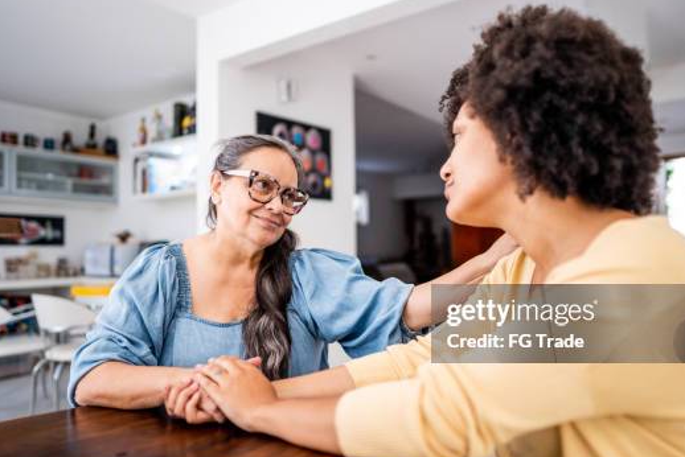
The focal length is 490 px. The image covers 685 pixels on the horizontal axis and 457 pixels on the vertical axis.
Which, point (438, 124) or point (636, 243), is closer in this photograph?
point (636, 243)

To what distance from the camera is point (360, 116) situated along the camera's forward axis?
6802 millimetres

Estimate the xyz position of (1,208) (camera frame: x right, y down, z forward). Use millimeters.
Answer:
(-3805, -228, 5638)

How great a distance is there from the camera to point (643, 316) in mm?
604

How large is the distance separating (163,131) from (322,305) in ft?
15.2

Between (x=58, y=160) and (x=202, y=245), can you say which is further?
(x=58, y=160)

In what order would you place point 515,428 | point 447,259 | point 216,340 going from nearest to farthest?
1. point 515,428
2. point 216,340
3. point 447,259

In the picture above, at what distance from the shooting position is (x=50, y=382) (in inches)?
182

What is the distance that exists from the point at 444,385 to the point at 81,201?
20.5 feet

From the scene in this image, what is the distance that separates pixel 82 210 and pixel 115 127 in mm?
1121

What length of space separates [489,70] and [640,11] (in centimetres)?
403

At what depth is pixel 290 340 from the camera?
4.18 feet

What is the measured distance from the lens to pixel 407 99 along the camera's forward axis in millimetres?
5651

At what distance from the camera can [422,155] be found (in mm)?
10000

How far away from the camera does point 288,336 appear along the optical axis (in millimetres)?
1269

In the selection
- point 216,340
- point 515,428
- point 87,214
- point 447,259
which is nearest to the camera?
point 515,428

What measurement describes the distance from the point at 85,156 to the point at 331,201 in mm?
3451

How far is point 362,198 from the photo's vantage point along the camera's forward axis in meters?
12.0

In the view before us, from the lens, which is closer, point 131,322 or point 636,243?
point 636,243

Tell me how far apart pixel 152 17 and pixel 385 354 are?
3523mm

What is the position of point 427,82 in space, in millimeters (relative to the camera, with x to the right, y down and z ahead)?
(891, -1522, 5119)

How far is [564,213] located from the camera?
75 cm

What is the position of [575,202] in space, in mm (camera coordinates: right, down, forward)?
(354, -39, 735)
